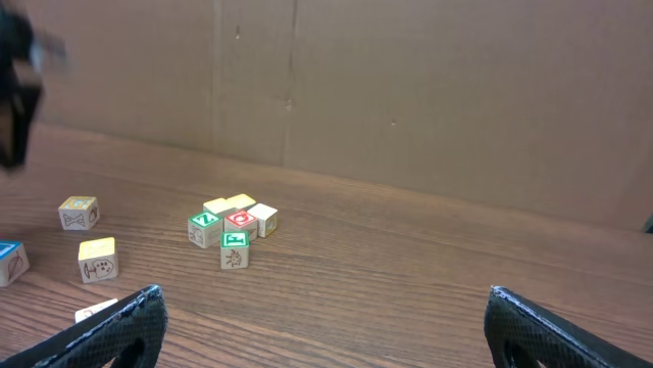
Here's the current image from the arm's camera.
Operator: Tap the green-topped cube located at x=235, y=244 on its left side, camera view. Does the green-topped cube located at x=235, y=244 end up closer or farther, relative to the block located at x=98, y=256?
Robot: Farther
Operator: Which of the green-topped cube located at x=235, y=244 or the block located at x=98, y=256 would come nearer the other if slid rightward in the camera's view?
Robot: The block
